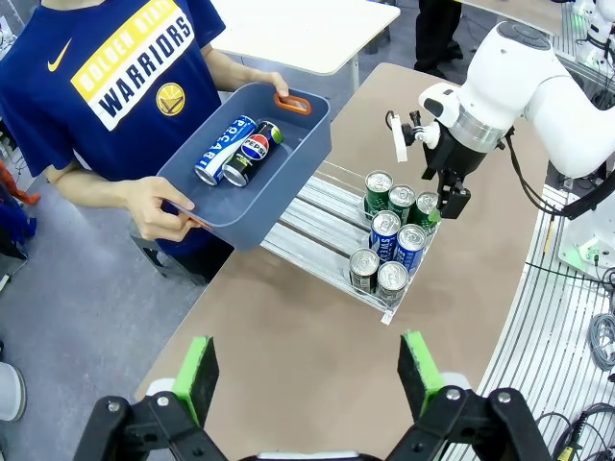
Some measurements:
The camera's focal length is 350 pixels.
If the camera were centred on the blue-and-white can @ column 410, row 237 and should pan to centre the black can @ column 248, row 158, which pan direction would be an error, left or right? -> right
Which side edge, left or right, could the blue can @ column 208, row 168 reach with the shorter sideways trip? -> left
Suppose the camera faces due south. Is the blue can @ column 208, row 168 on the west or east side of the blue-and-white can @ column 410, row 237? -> east
